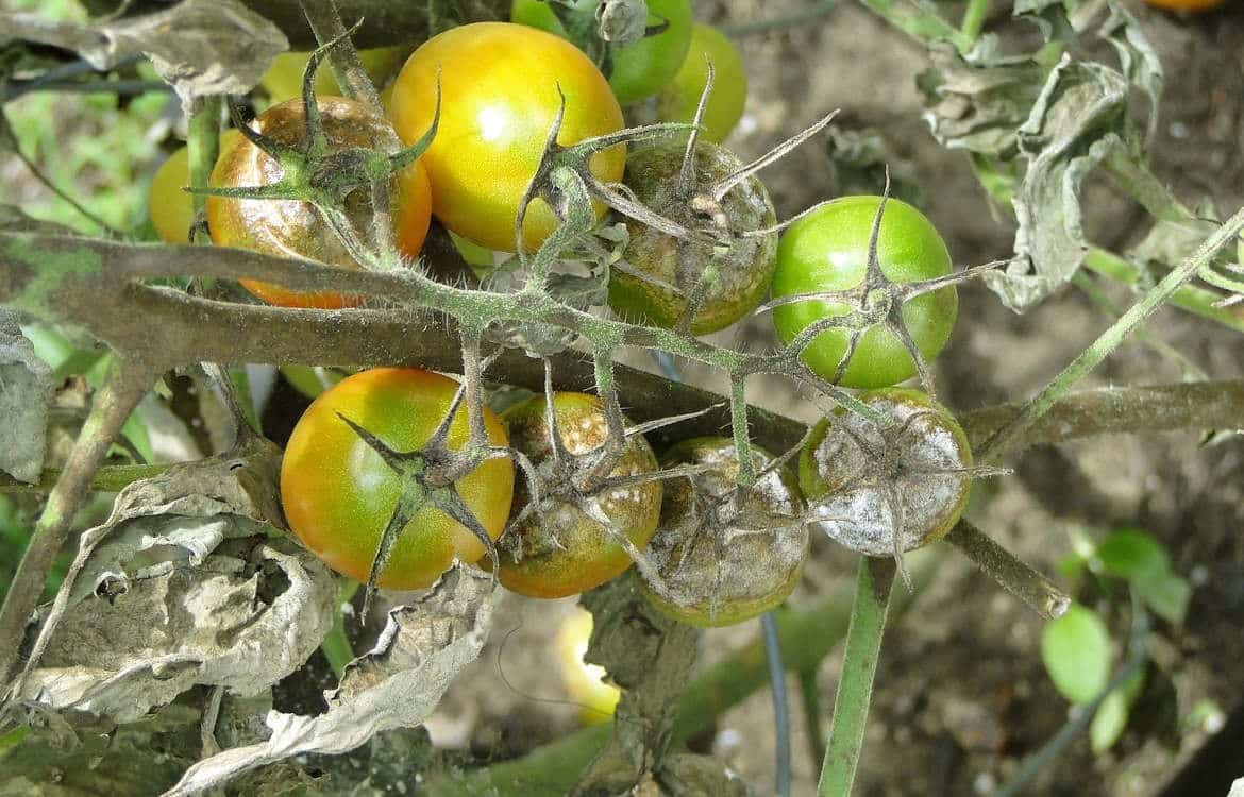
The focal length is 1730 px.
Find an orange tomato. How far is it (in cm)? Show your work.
Position in the image: (302, 217)
Edges: (207, 214), (426, 184)
Size in the image = √((426 - 207)² + (214 - 184)²) = 221 px
Actual size ≈ 3.2 cm
Distance from the camera = focal length × actual size / size in the image = 1730 × 3.2 / 221 = 25.0 cm
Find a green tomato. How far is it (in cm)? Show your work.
Position in the image: (845, 269)
Edges: (827, 204), (905, 378)
Size in the image = √((905 - 827)² + (378 - 204)²) = 191 px
Actual size ≈ 3.2 cm
Distance from the camera = focal length × actual size / size in the image = 1730 × 3.2 / 191 = 29.0 cm
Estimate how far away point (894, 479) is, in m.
0.27
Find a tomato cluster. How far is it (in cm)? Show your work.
Position in the image: (662, 273)
Edges: (177, 155), (960, 504)
Size in the image = √((960 - 177)² + (504 - 155)²) = 857 px
Actual size ≈ 13.5 cm
Distance from the camera = focal length × actual size / size in the image = 1730 × 13.5 / 857 = 27.3 cm
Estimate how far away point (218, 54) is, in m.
0.22
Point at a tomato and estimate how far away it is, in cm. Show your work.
Position in the image: (502, 122)
Edges: (480, 243), (519, 24)
Size in the image = √((519 - 480)² + (243 - 24)²) = 222 px
Actual size ≈ 3.4 cm
Distance from the camera = focal length × actual size / size in the image = 1730 × 3.4 / 222 = 26.5 cm
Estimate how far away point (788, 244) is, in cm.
29.6
